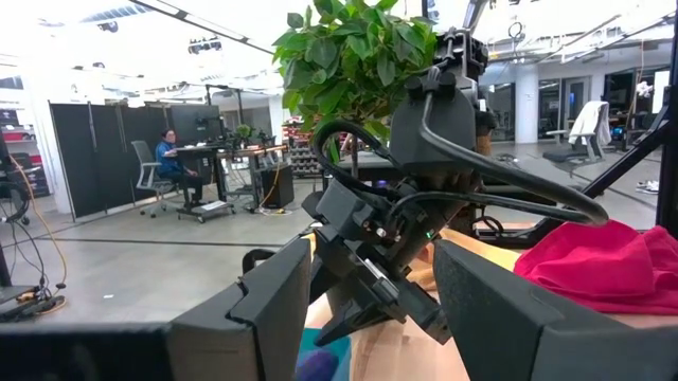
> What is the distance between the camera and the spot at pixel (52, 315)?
About 86.5 in.
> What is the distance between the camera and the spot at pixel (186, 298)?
About 89.8 in.
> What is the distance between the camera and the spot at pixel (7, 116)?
About 166.0 in.
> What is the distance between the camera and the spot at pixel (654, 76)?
About 177.9 in.
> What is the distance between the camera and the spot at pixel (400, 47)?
About 15.6 in.
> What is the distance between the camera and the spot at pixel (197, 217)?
About 167.6 in.
